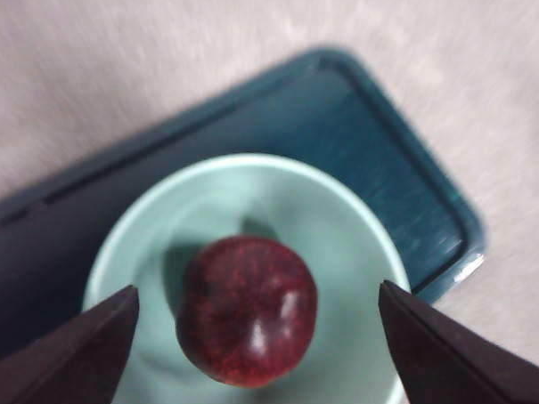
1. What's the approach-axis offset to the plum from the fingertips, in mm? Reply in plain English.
Roughly 20 millimeters ahead of the tips.
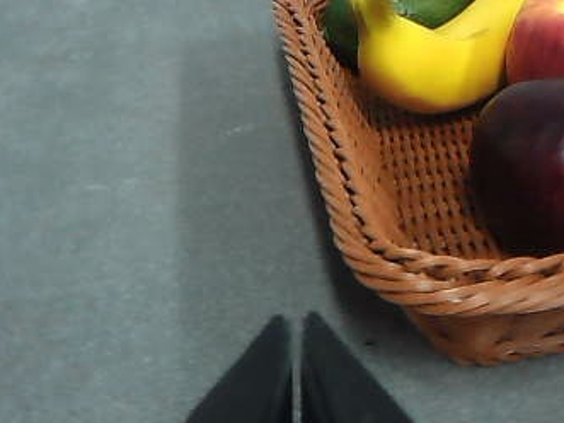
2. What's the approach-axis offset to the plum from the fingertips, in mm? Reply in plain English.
Roughly 141 millimeters ahead of the tips.
